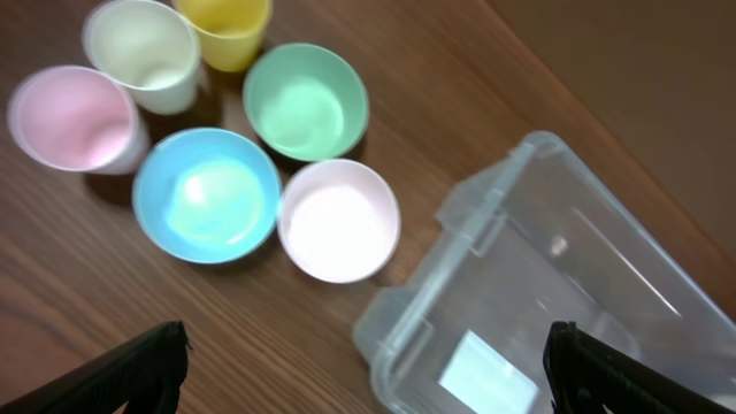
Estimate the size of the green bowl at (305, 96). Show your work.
True span ~ 12.2 cm
Edges: (261, 58), (351, 148)
Span in the image = sqrt((351 - 261)**2 + (148 - 58)**2) = 127 px
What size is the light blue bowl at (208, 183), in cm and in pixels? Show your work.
True span ~ 12.2 cm
Edges: (207, 128), (207, 262)
Span in the image = 262 - 128 = 134 px
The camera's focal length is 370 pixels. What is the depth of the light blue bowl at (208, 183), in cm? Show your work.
Depth = focal length * true span / span in the image = 370 * 12.2 / 134 = 33.7 cm
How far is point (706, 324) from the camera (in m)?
0.399
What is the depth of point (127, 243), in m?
0.339
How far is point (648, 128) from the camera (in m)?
0.511
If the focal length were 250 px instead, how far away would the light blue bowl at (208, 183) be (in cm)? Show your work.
Depth = focal length * true span / span in the image = 250 * 12.2 / 134 = 22.8 cm
